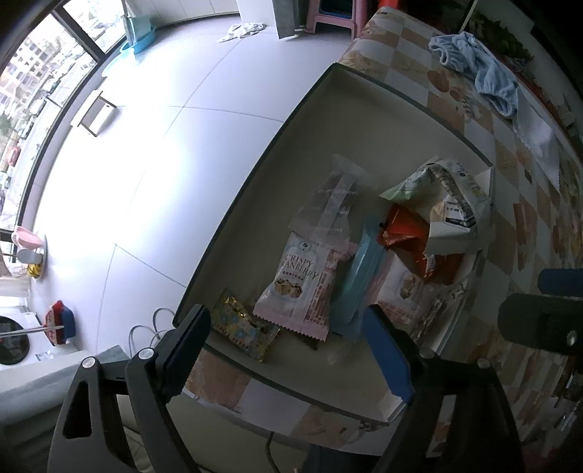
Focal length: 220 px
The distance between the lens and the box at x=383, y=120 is 19.7 cm.
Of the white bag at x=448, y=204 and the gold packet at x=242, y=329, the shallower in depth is the white bag.
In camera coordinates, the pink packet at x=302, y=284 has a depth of 16.5 cm.
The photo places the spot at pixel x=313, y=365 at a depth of 17.6 cm.
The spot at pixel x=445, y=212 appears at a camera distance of 13.2 cm.
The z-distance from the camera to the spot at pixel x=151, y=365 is 6.2 cm.
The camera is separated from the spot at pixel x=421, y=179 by 14.3 cm.
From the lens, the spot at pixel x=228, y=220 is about 16.2 cm away.
